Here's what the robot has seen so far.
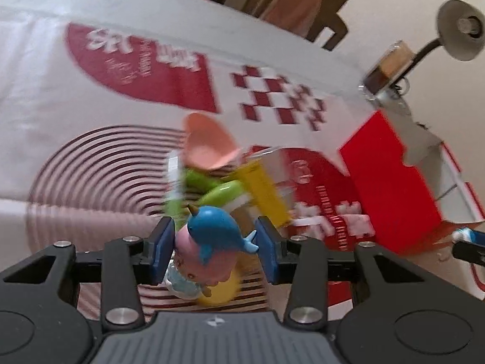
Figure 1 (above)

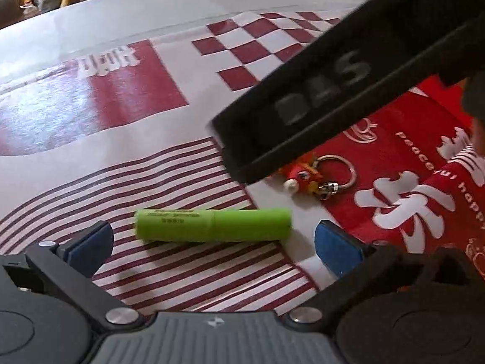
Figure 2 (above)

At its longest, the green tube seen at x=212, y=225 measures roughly eight centimetres.
